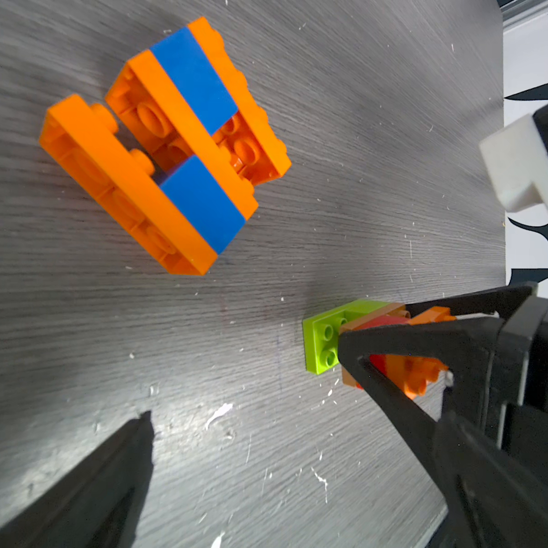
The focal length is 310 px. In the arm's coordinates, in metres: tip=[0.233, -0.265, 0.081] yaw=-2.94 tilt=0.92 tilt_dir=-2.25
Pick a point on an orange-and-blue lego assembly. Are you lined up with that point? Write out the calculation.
Orange-and-blue lego assembly: at (179, 96)
Spot straight below the gripper: (185, 387)
Offset right in the image ≈ -0.021 m
Offset up in the image ≈ 0.108 m
Image right, in the arm's axes = (cos(yaw), sin(yaw)) = (cos(-2.94), sin(-2.94)) = (-0.980, -0.200)
Image up, in the arm's axes = (-sin(yaw), cos(yaw)) = (0.200, -0.980)
Move = offset right · image right + offset up · image up = -0.021 · (-0.980, -0.200) + 0.108 · (0.200, -0.980) = (0.042, -0.102) m
Goal = tip + move = (0.233, -0.265) + (0.042, -0.102) = (0.275, -0.367) m
Length of the move = √(0.042² + (-0.102)²) = 0.110 m
Lined up (within 0.02 m)? 0.110 ≥ 0.02, so no
